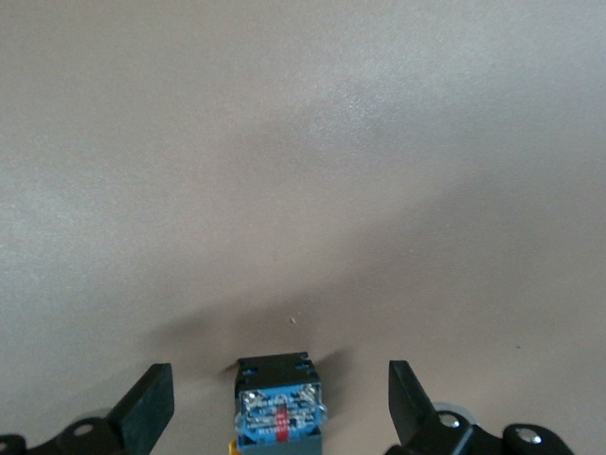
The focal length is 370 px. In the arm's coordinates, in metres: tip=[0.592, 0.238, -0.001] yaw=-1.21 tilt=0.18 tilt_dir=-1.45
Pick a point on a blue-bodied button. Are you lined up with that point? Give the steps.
Blue-bodied button: pixel (278, 406)
Going straight down, the gripper lands at: (282, 370)
Error right in the image ~ -0.003 m
Error up in the image ~ -0.006 m
Image right, in the arm's axes = (cos(yaw), sin(yaw)) = (cos(-1.21), sin(-1.21)) = (0.353, -0.936)
Image up, in the arm's axes = (-sin(yaw), cos(yaw)) = (0.936, 0.353)
Move = error right * image right + error up * image up = -0.003 * (0.353, -0.936) + (-0.006) * (0.936, 0.353) = (-0.007, 0.001) m
Goal = tip + move = (0.592, 0.238) + (-0.007, 0.001) = (0.585, 0.239) m
Distance to move = sqrt((-0.007)**2 + 0.001**2) = 0.007 m
Lined up (within 0.02 m)? 0.007 < 0.02, so yes
